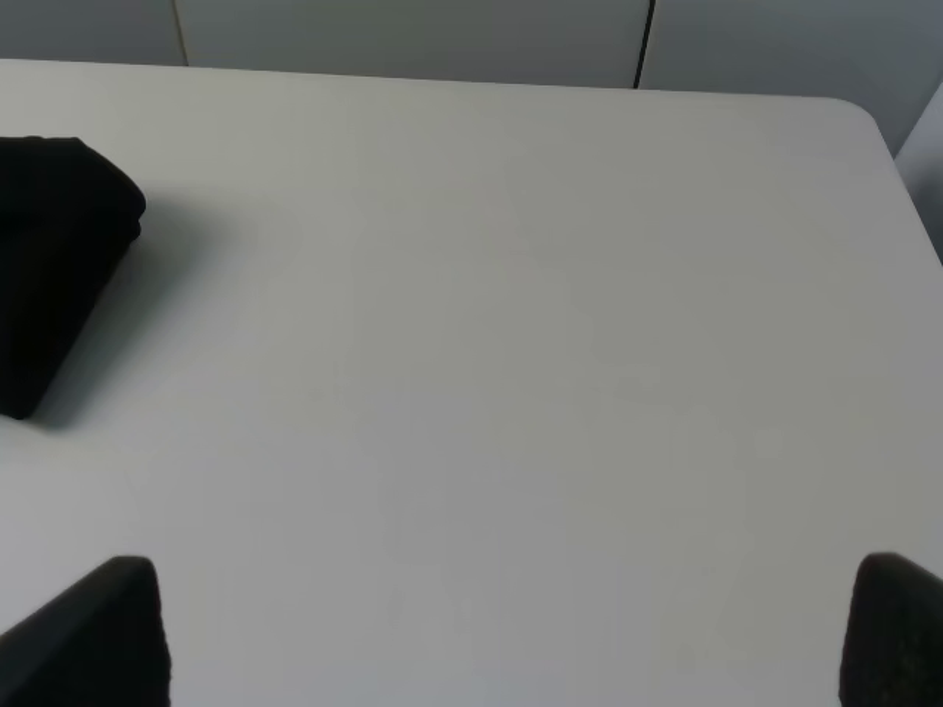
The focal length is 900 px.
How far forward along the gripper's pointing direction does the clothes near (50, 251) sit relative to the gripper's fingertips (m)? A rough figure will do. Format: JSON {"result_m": 0.33}
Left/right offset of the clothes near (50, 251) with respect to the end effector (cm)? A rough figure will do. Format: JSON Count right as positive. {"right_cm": -20}
